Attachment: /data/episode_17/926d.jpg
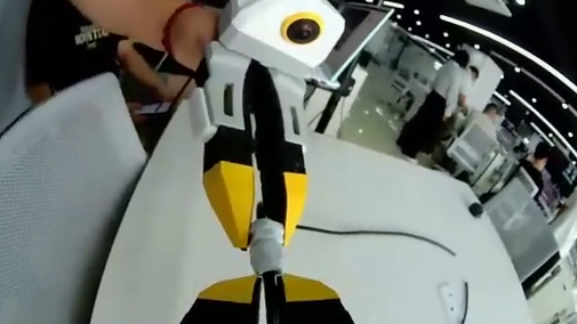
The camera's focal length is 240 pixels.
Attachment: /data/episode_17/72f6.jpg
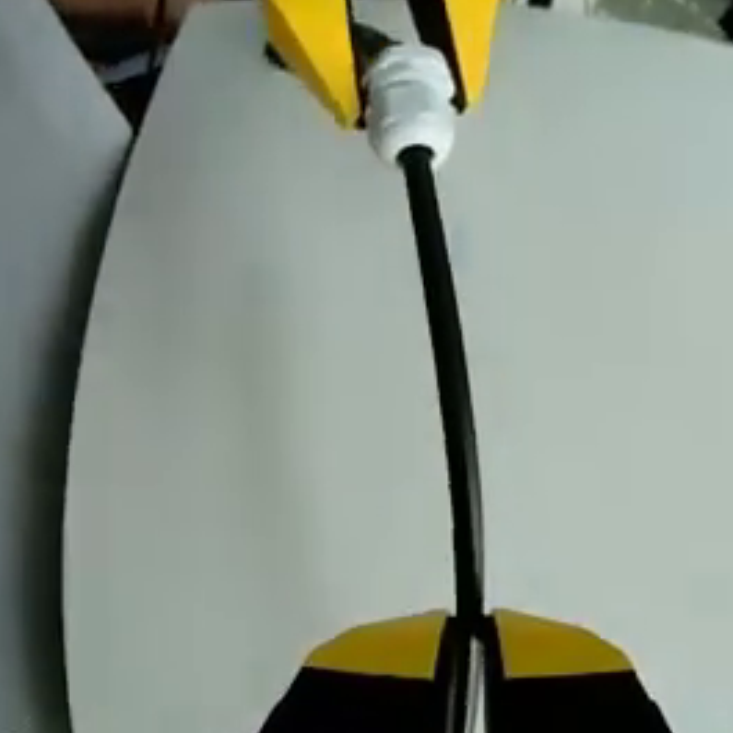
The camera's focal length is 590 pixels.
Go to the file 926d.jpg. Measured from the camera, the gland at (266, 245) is 4.7 inches away.
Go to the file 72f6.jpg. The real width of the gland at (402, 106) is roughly 0.7 inches.
